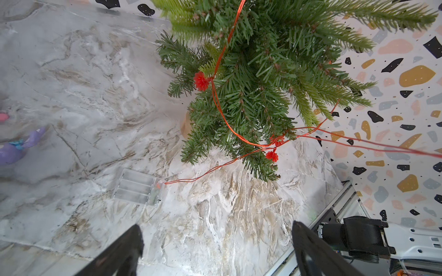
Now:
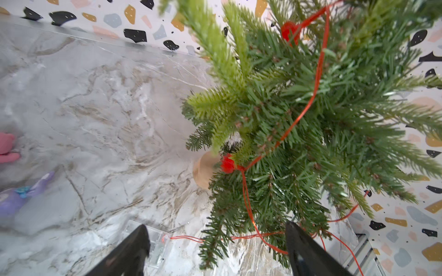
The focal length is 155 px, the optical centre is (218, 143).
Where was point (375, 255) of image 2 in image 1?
[358, 197]
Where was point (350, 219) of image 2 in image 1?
[335, 168]
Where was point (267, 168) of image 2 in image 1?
[238, 87]
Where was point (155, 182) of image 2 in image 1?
[145, 138]
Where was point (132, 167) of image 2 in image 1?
[121, 125]
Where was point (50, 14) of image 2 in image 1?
out of view
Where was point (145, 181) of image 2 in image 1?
[135, 137]
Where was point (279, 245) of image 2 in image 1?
[257, 161]
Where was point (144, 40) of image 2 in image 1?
[117, 5]
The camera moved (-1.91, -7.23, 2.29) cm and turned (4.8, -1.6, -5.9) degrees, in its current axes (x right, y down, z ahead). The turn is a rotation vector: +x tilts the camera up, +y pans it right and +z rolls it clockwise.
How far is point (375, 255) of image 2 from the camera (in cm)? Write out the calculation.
Same point in image 1: (358, 197)
Lens distortion: small, but non-square pixels can throw off triangulation
Depth by eye ≈ 57.4 cm
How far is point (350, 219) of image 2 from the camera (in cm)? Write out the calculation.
Same point in image 1: (335, 168)
Lens distortion: small, but non-square pixels can throw off triangulation
Depth by eye ≈ 63.1 cm
